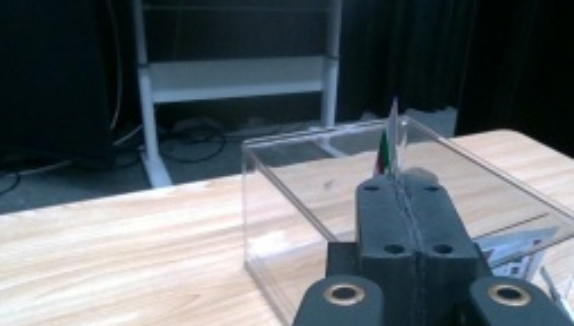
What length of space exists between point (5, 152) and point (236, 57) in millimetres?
817

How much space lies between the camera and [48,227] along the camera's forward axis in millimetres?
454

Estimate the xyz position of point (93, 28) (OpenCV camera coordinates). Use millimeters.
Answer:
(-497, -349, 1369)

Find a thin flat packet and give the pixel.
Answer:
[389, 143]

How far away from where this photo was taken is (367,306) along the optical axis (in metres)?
0.067

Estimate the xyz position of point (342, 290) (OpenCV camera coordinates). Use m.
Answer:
(0.008, 0.019, 0.073)

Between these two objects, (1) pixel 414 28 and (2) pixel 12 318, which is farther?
(1) pixel 414 28

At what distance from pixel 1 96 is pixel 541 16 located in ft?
5.068

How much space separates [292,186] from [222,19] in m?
1.549

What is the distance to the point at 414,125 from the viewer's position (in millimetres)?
413

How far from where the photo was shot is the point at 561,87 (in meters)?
1.289

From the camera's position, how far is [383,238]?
0.085m

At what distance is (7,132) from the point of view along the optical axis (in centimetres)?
157.1

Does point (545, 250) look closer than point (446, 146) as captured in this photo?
Yes

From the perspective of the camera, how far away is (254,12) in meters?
1.863

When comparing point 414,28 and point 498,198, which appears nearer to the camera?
point 498,198

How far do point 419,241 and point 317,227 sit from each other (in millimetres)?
189

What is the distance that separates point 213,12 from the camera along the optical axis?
71.34 inches
